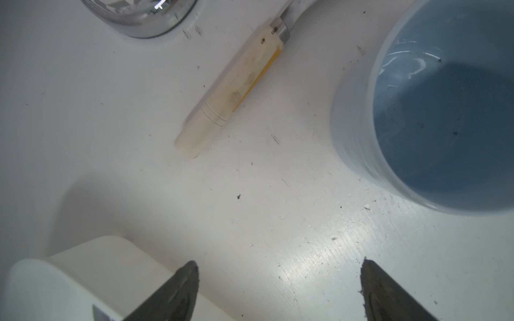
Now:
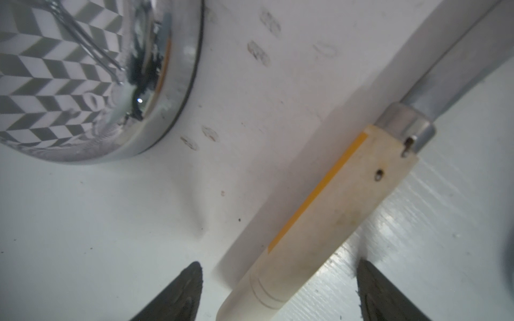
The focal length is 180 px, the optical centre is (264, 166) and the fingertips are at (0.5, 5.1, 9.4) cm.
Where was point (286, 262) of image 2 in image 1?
[220, 90]
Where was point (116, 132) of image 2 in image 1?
[142, 15]
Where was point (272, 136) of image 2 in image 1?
[229, 36]
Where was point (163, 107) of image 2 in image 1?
[176, 10]
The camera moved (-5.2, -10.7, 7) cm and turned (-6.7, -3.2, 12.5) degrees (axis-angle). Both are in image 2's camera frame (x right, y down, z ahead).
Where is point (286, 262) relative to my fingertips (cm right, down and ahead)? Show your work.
Same point in image 1: (220, 90)
Lens distortion: small, but non-square pixels can throw off triangulation
Depth ≈ 7.7 cm
Right of the camera ≈ 0.9 cm
Down from the camera ≈ 3.9 cm
Offset = (right, down, depth) - fingertips = (0.9, 3.9, 7.7) - (0.5, 5.1, 9.4) = (0.4, -1.2, -1.7) cm
Would closing now pinch that exact spot? no
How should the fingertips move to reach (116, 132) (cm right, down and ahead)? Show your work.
Same point in image 1: (142, 15)
Lens distortion: small, but non-square pixels can throw off triangulation
Depth ≈ 7.9 cm
Right of the camera = (x - centre x) · depth / focal length = (116 - 264) · 7.9 / 180 = -6.5 cm
Down from the camera = (y - centre y) · depth / focal length = (132 - 166) · 7.9 / 180 = -1.5 cm
Offset = (right, down, depth) - fingertips = (-6.5, -1.5, 7.9) - (0.5, 5.1, 9.4) = (-7.0, -6.6, -1.5) cm
Would closing now pinch that exact spot? no
